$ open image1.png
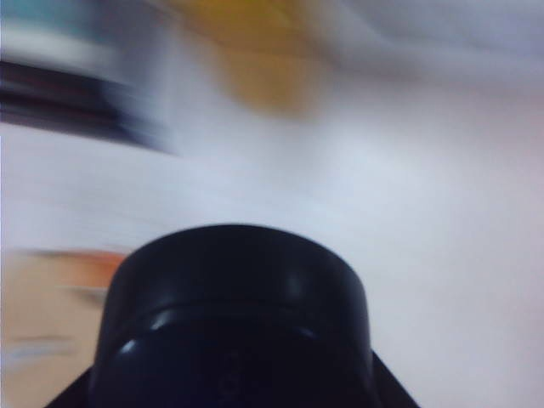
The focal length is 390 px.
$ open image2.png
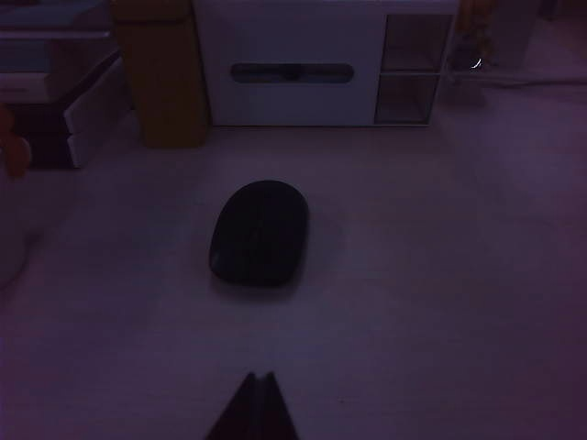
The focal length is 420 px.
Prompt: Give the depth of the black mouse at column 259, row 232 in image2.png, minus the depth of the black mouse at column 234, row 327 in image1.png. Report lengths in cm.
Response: 20.3 centimetres

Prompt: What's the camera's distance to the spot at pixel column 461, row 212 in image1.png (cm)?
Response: 28.7 centimetres

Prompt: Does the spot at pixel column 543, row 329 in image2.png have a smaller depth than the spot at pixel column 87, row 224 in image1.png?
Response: yes

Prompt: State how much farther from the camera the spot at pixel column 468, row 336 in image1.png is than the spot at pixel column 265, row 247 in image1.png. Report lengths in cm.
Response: 20.2 centimetres

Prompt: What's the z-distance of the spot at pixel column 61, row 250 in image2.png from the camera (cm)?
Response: 29.7 centimetres

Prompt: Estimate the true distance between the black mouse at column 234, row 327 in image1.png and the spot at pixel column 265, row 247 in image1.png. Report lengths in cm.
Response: 1.8 centimetres

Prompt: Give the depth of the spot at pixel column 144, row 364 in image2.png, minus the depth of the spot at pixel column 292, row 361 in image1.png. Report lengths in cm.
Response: 15.7 centimetres

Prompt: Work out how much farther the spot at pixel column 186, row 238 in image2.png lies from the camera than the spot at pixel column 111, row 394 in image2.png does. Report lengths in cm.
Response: 9.4 centimetres

